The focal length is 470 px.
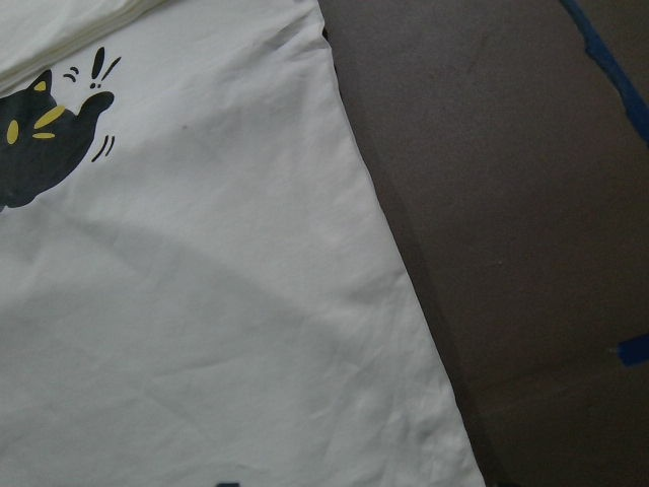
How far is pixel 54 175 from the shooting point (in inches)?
12.46

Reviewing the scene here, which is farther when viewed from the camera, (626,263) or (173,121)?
(173,121)

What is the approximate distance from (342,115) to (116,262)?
0.530 ft

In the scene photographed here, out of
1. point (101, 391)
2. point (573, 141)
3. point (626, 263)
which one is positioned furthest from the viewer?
point (101, 391)

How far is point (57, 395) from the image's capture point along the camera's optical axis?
27.2cm

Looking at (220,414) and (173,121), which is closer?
(220,414)

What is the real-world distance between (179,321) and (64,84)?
21.0 centimetres

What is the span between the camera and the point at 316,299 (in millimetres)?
242

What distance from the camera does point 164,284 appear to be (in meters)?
0.271

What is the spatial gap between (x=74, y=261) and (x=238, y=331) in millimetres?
124

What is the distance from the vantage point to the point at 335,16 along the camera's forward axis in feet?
0.960

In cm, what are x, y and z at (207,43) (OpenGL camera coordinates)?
(-8.0, 13.4, -31.5)

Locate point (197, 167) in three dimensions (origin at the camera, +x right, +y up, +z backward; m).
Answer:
(-0.078, 0.045, -0.286)

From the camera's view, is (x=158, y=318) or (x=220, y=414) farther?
(x=158, y=318)

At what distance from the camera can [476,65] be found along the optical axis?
255 millimetres

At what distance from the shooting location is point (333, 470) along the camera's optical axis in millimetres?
217

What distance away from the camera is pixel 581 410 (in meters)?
0.196

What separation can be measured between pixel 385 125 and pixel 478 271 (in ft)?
0.313

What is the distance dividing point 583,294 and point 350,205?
4.64 inches

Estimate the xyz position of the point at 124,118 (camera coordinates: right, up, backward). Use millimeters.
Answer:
(-135, 83, -313)

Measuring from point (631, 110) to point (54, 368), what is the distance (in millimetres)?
342

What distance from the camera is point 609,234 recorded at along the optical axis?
8.34 inches

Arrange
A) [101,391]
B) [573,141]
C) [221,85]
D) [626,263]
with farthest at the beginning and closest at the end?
[221,85]
[101,391]
[573,141]
[626,263]
